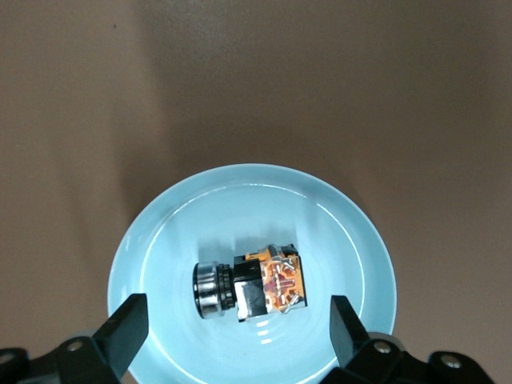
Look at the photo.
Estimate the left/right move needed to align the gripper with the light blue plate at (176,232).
0.044 meters to the left
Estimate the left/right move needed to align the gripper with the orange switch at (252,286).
0.007 meters to the right
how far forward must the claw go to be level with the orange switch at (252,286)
0.022 meters
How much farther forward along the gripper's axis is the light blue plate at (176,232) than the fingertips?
0.044 meters
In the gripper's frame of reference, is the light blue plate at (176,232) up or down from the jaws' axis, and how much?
0.034 meters up
